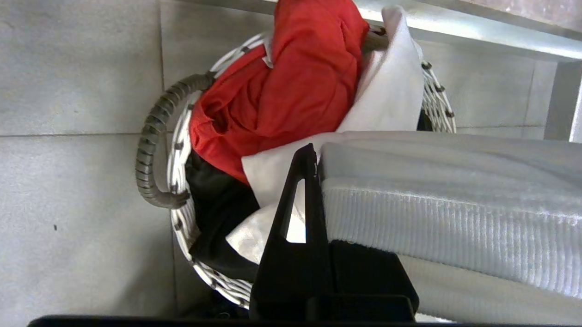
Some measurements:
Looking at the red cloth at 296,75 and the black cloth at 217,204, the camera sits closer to the red cloth.
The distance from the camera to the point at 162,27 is 54.7 centimetres.
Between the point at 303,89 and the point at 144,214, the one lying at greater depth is the point at 144,214.
